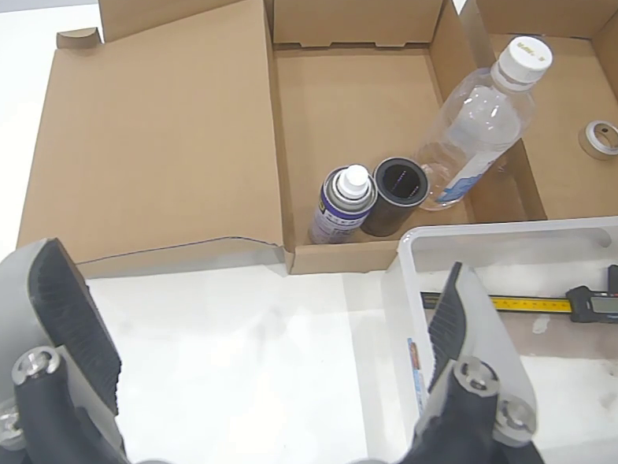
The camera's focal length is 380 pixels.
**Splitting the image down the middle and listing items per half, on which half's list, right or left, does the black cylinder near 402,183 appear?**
right

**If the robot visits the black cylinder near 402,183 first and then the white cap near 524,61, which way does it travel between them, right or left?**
right

